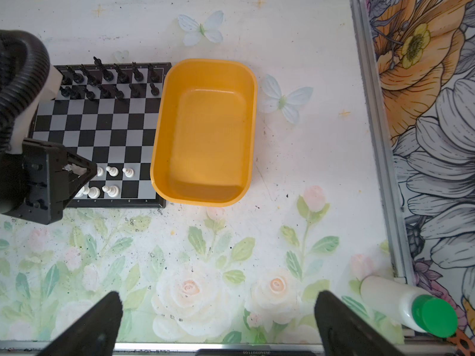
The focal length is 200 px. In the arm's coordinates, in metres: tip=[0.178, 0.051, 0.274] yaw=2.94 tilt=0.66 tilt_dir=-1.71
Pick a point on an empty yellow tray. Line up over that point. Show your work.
Empty yellow tray: pixel (204, 132)
Spot straight below the gripper: (223, 248)
Offset right in the image ≈ -0.038 m
Offset up in the image ≈ 0.209 m
Image right, in the arm's axes = (cos(yaw), sin(yaw)) = (cos(2.94), sin(2.94)) = (-0.980, 0.200)
Image up, in the arm's axes = (-sin(yaw), cos(yaw)) = (-0.200, -0.980)
Move = offset right × image right + offset up × image up = -0.038 × (-0.980, 0.200) + 0.209 × (-0.200, -0.980) = (-0.005, -0.212) m
Target = tip + move = (0.178, 0.051) + (-0.005, -0.212) = (0.173, -0.161) m
Distance to move = √((-0.005)² + (-0.212)²) = 0.212 m
Lined up before moving (within 0.02 m)? 0.212 ≥ 0.02, so no
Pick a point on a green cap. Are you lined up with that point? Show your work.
Green cap: pixel (437, 316)
Spot straight below the gripper: (223, 248)
Offset right in the image ≈ 0.251 m
Offset up in the image ≈ -0.062 m
Image right, in the arm's axes = (cos(yaw), sin(yaw)) = (cos(2.94), sin(2.94)) = (-0.980, 0.200)
Image up, in the arm's axes = (-sin(yaw), cos(yaw)) = (-0.200, -0.980)
Move = offset right × image right + offset up × image up = 0.251 × (-0.980, 0.200) + (-0.062) × (-0.200, -0.980) = (-0.234, 0.111) m
Target = tip + move = (0.178, 0.051) + (-0.234, 0.111) = (-0.056, 0.162) m
Distance to move = √((-0.234)² + 0.111²) = 0.259 m
Lined up (within 0.02 m)? 0.259 ≥ 0.02, so no
